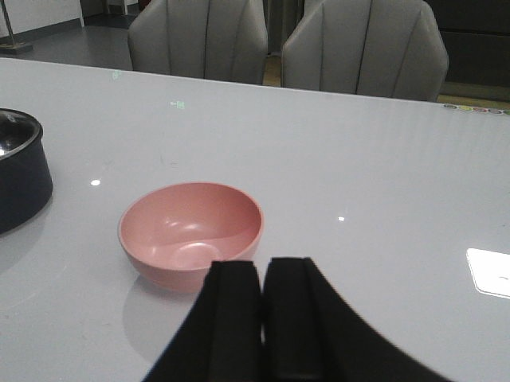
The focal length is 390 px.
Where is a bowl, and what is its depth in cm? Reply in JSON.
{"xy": [183, 227], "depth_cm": 40.5}
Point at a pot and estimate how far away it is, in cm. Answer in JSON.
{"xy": [25, 178], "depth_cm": 42.4}
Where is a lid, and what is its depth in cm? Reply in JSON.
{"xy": [20, 129], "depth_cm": 50.3}
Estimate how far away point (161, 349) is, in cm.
31.6
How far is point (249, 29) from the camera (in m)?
1.23
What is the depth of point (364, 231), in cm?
45.3
